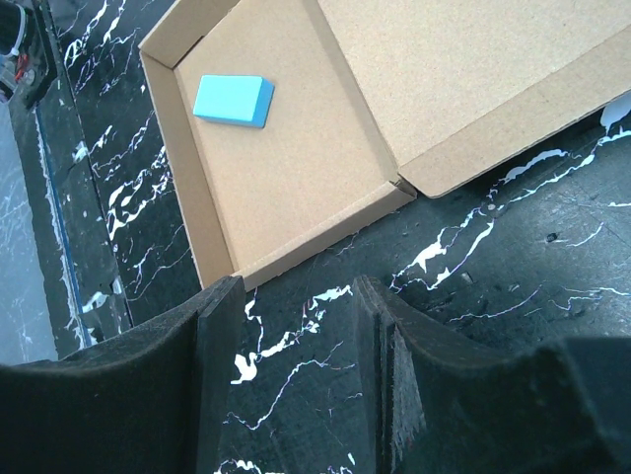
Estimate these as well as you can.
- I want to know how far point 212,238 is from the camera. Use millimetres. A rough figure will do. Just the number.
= 256
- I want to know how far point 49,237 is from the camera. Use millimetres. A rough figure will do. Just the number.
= 408
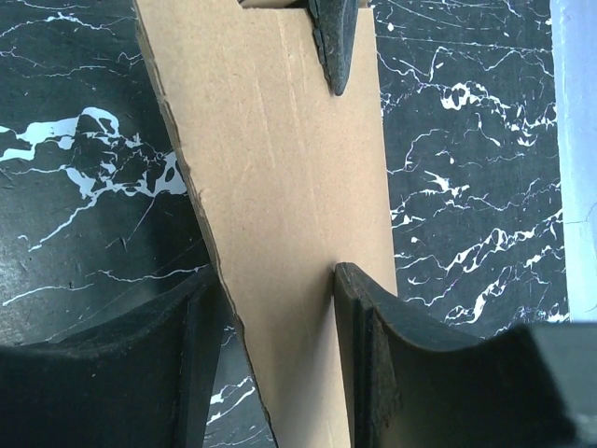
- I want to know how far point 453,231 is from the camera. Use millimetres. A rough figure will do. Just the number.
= 365
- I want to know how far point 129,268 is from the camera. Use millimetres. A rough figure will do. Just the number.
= 228
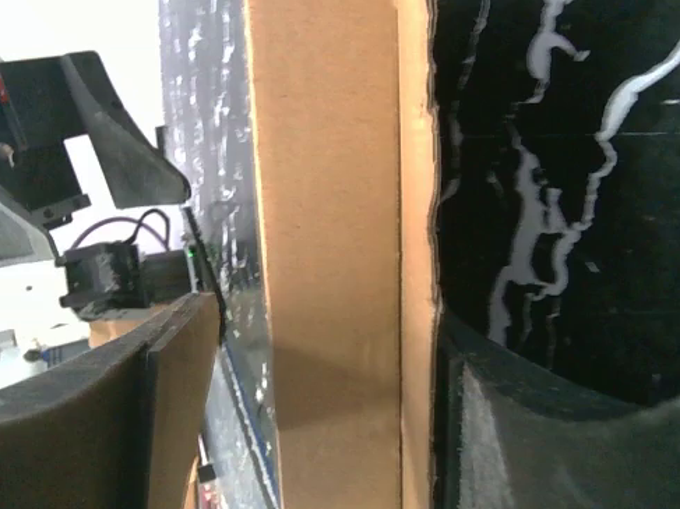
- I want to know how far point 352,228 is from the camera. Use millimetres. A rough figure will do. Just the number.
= 114
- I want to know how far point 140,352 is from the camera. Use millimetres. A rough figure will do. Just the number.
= 98
